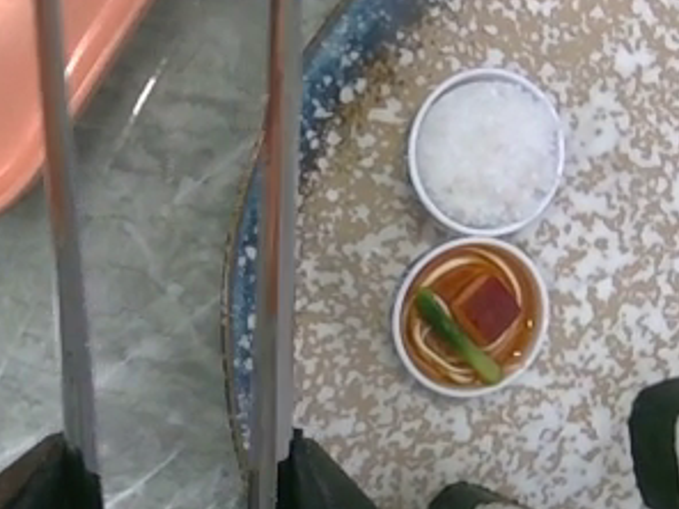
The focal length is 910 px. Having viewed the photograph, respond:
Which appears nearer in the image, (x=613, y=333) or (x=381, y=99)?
(x=381, y=99)

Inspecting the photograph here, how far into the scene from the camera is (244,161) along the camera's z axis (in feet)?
0.837

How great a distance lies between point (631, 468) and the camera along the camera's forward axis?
283 mm

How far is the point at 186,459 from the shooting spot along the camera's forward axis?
0.835 ft

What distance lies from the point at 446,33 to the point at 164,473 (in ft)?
0.478

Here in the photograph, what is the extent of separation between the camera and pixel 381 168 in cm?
25.6

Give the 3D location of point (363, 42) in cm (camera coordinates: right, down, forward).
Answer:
(0.5, -5.5, 24.6)

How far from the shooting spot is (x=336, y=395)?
10.05 inches

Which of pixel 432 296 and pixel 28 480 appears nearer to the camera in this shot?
pixel 28 480

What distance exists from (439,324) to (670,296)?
8.4cm

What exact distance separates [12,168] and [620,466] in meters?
0.198

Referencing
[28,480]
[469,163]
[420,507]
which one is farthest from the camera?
[420,507]

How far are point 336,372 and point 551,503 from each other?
0.080m

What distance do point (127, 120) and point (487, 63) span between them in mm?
101

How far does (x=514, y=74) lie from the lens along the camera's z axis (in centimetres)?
24.2

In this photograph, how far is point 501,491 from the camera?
0.890 feet

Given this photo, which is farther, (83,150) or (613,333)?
(613,333)

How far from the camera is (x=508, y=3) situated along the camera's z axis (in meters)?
0.263

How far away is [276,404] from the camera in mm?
236

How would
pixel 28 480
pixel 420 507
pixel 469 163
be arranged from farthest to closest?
pixel 420 507 → pixel 469 163 → pixel 28 480

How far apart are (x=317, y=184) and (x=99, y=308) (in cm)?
6.9

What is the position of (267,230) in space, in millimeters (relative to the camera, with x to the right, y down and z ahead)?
(-19, -6, 236)

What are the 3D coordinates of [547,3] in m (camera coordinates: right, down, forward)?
(0.056, -0.069, 0.267)
